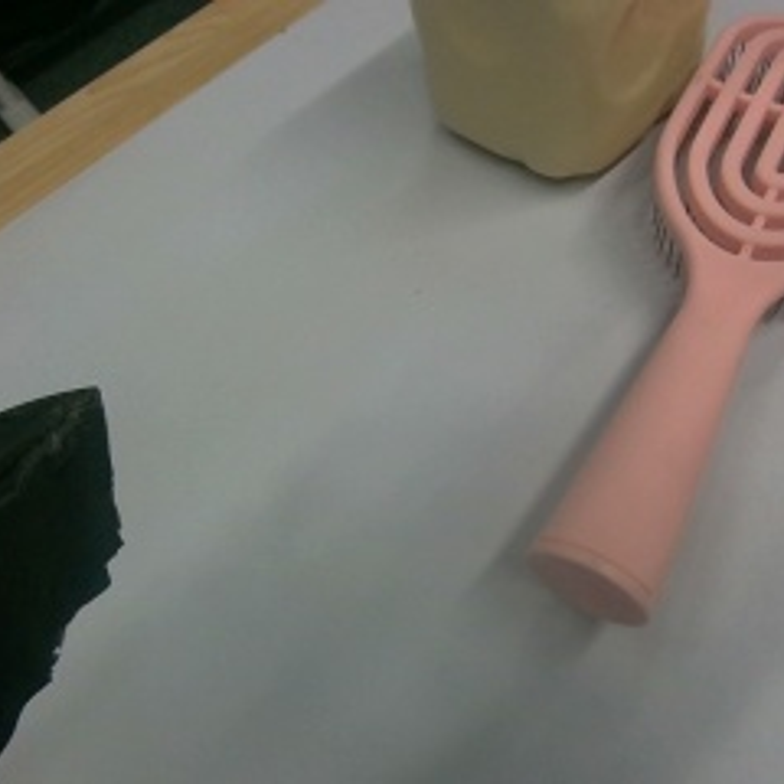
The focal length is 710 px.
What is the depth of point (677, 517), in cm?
16.4
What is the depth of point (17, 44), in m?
1.641
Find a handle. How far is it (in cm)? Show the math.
Position in the image: (605, 547)
Edge pixels: (608, 424), (701, 471)
Apparent size = √((701 - 608)² + (471 - 424)²) = 104 px
Actual size ≈ 2.4 cm
Distance = focal length × actual size / apparent size = 710 × 2.4 / 104 = 16.4 cm
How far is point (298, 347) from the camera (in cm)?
24.7
